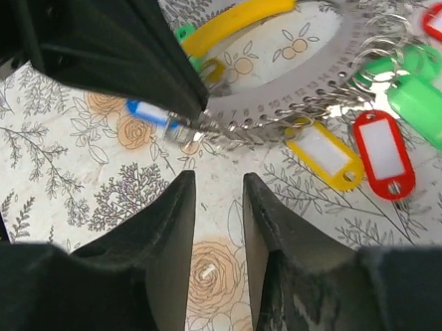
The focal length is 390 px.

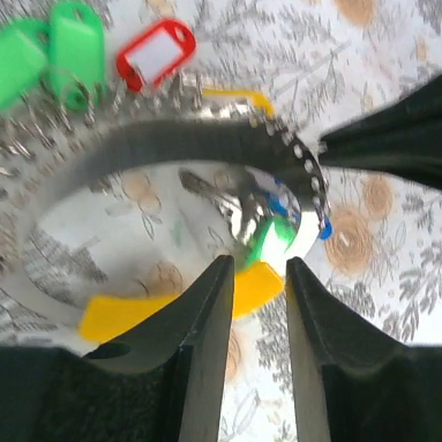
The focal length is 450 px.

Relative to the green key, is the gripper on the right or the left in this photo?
right
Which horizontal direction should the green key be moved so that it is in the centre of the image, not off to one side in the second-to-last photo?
left
